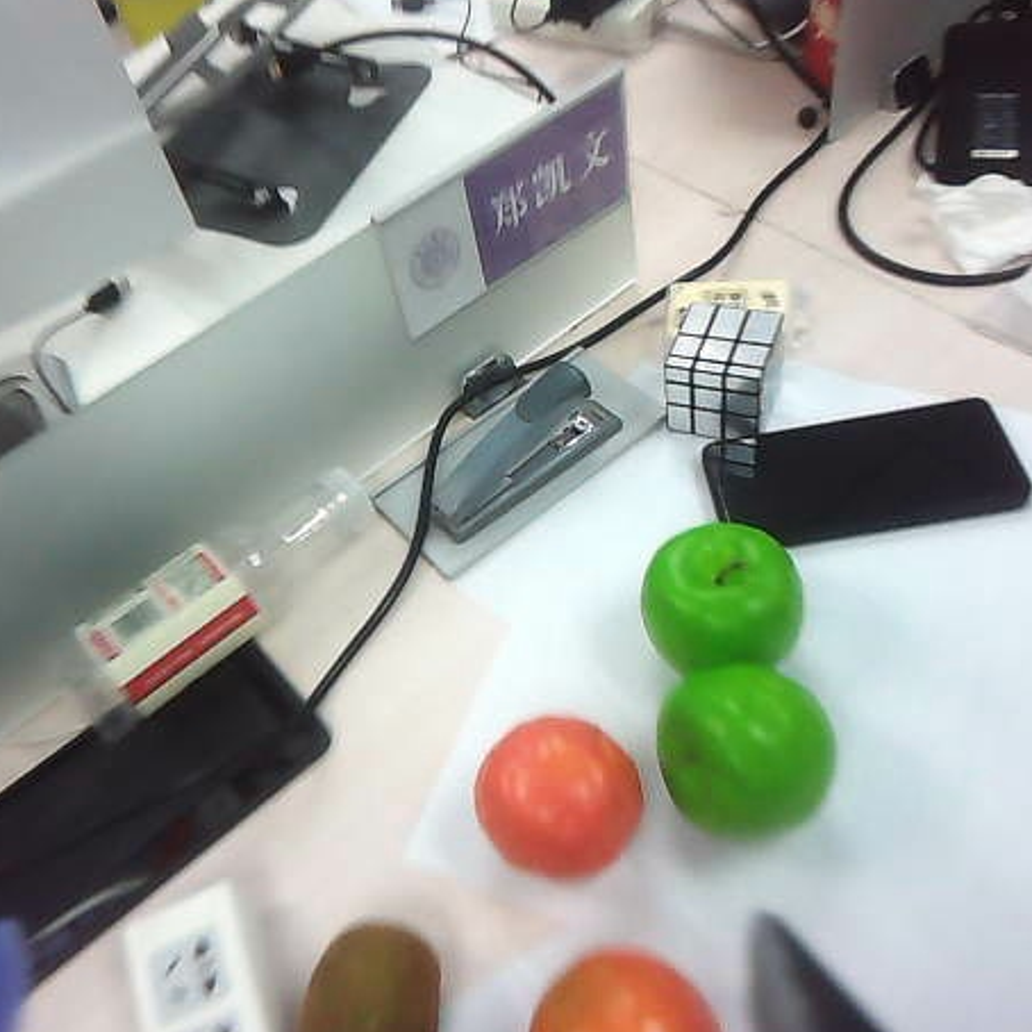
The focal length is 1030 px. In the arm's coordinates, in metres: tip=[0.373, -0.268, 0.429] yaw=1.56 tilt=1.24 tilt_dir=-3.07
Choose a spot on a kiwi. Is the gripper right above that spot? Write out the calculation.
Kiwi: at (373, 996)
Where the gripper would land: below the image
Error right in the image ≈ -0.118 m
Error up in the image ≈ 0.103 m
Image right, in the arm's axes = (cos(yaw), sin(yaw)) = (cos(1.56), sin(1.56)) = (0.011, 1.000)
Image up, in the arm's axes = (-sin(yaw), cos(yaw)) = (-1.000, 0.011)
Move = error right × image right + error up × image up = -0.118 × (0.011, 1.000) + 0.103 × (-1.000, 0.011) = (-0.104, -0.117) m
Target = tip + move = (0.373, -0.268) + (-0.104, -0.117) = (0.269, -0.385) m
Length of the move = √((-0.104)² + (-0.117)²) = 0.157 m
Lined up (within 0.02 m)? 0.157 ≥ 0.02, so no
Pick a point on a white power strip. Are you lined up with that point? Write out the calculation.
White power strip: at (192, 955)
Where the gripper would land: below the image
Error right in the image ≈ -0.211 m
Error up in the image ≈ 0.128 m
Image right, in the arm's axes = (cos(yaw), sin(yaw)) = (cos(1.56), sin(1.56)) = (0.011, 1.000)
Image up, in the arm's axes = (-sin(yaw), cos(yaw)) = (-1.000, 0.011)
Move = error right × image right + error up × image up = -0.211 × (0.011, 1.000) + 0.128 × (-1.000, 0.011) = (-0.130, -0.210) m
Target = tip + move = (0.373, -0.268) + (-0.130, -0.210) = (0.243, -0.478) m
Length of the move = √((-0.130)² + (-0.210)²) = 0.247 m
Lined up (within 0.02 m)? 0.247 ≥ 0.02, so no
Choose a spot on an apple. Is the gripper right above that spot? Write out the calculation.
Apple: at (721, 598)
Where the gripper would land: below the image
Error right in the image ≈ 0.051 m
Error up in the image ≈ 0.266 m
Image right, in the arm's axes = (cos(yaw), sin(yaw)) = (cos(1.56), sin(1.56)) = (0.011, 1.000)
Image up, in the arm's axes = (-sin(yaw), cos(yaw)) = (-1.000, 0.011)
Move = error right × image right + error up × image up = 0.051 × (0.011, 1.000) + 0.266 × (-1.000, 0.011) = (-0.265, 0.054) m
Target = tip + move = (0.373, -0.268) + (-0.265, 0.054) = (0.108, -0.214) m
Length of the move = √((-0.265)² + 0.054²) = 0.270 m
Lined up (within 0.02 m)? 0.270 ≥ 0.02, so no
